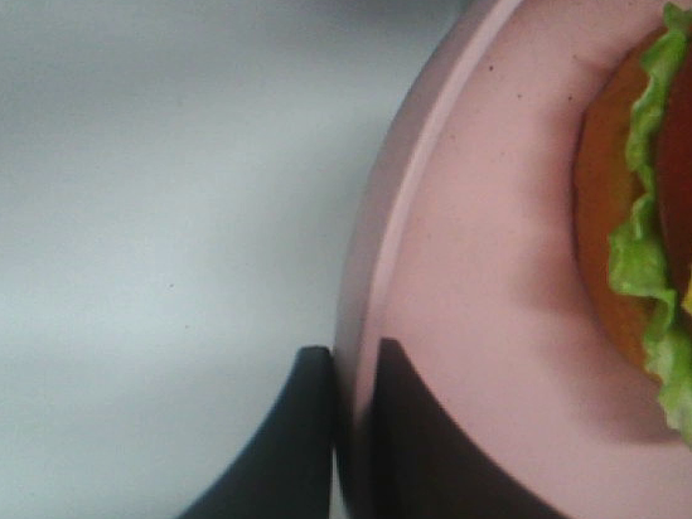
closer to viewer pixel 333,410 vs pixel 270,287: pixel 333,410
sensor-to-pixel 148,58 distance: 21.8 cm
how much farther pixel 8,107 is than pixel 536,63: 7.3 cm
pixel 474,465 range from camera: 8.0 cm
